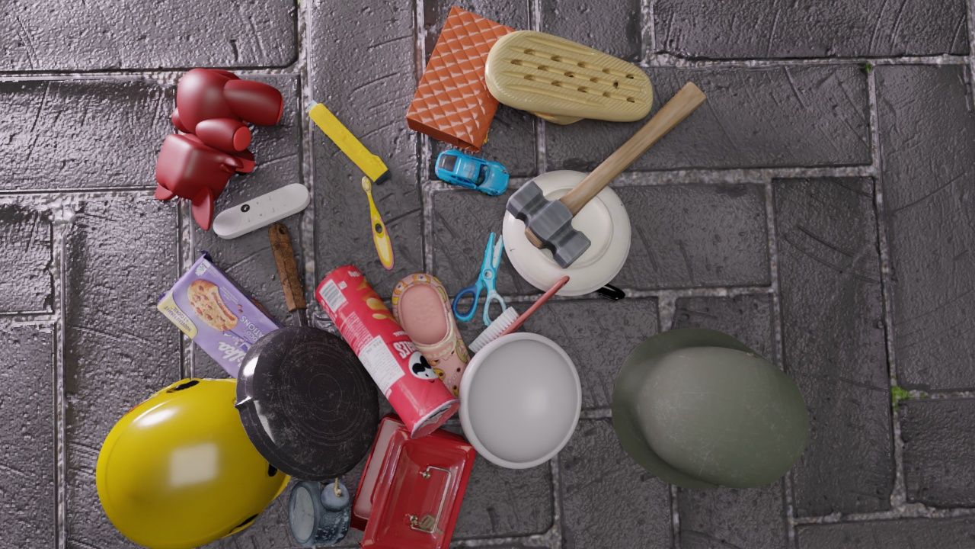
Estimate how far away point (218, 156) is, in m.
0.853
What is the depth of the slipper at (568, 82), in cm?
97.4
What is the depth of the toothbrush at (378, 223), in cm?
97.2
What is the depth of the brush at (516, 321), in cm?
95.0
